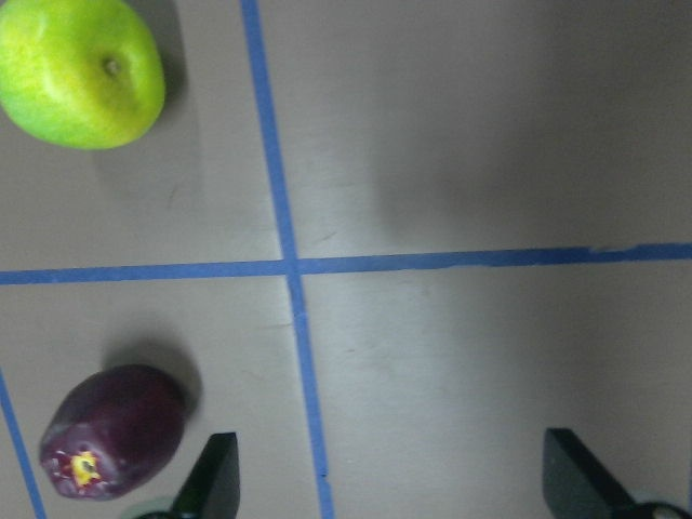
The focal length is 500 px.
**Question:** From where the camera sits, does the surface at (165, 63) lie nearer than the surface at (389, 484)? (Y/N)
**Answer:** Y

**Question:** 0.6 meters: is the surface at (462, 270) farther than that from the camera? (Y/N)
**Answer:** N

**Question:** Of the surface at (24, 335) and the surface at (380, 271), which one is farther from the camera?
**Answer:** the surface at (24, 335)

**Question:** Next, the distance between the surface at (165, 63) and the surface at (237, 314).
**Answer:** about 0.157 meters

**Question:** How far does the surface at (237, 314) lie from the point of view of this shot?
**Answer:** about 0.327 meters

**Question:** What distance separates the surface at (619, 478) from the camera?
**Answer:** about 0.318 meters

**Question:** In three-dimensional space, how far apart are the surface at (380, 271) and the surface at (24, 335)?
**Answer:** about 0.261 meters

